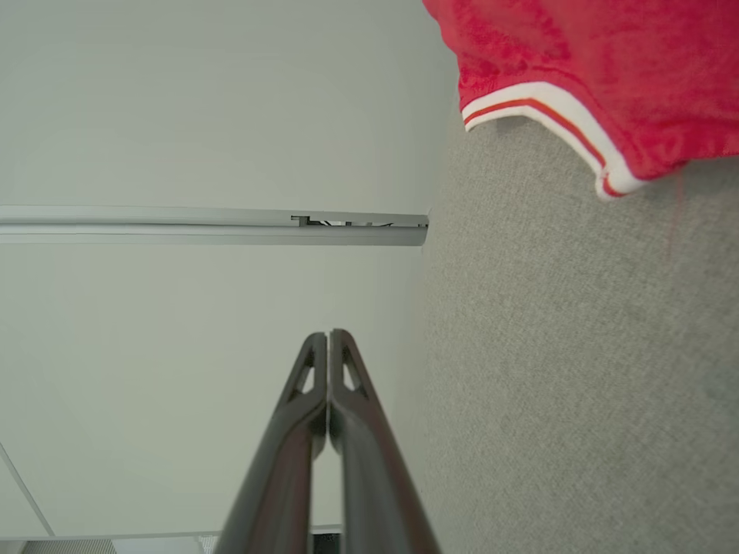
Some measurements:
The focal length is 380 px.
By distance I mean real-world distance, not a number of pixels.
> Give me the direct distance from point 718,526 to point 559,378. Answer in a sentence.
Measured point to point, point 718,526 and point 559,378 are 8.8 cm apart.
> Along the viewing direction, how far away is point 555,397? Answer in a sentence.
Point 555,397 sits 20.7 cm from the camera.
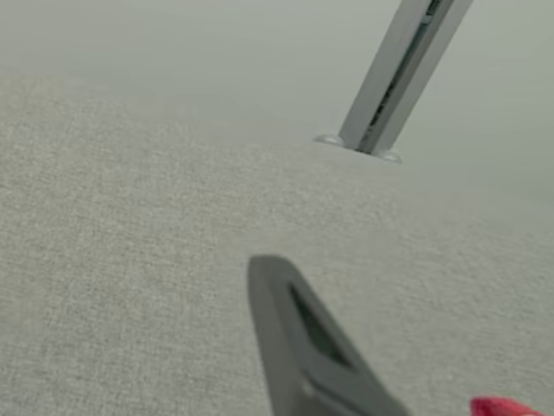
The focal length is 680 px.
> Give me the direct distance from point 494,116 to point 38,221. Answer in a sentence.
Measured point to point, point 494,116 and point 38,221 are 67.9 cm apart.
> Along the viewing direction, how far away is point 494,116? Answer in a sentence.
Point 494,116 sits 84.9 cm from the camera.
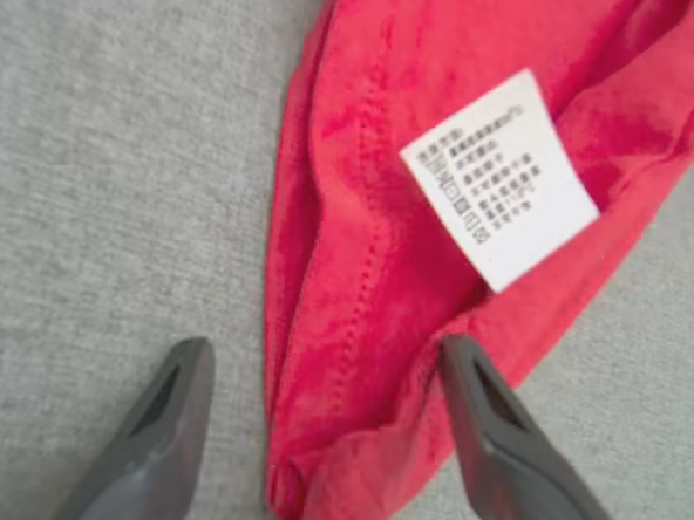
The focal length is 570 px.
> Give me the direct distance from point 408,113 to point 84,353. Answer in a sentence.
Measured point to point, point 408,113 and point 84,353 are 8.8 cm apart.
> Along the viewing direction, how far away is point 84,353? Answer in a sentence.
Point 84,353 sits 8.9 cm from the camera.
